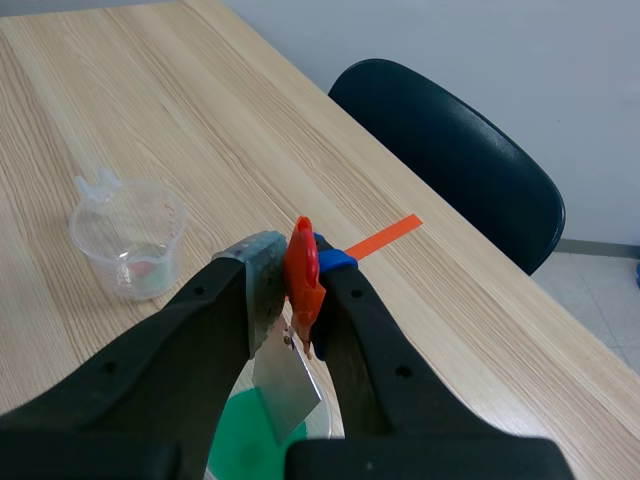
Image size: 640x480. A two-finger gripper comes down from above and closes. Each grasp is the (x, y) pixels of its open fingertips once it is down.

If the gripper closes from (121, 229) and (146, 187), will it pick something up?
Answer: Yes

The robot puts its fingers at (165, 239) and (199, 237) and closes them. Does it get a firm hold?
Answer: Yes

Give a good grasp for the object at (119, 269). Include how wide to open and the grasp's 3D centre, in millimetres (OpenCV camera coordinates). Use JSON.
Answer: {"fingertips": [[62, 229], [128, 227]], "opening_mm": 56, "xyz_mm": [-215, -9, 364]}

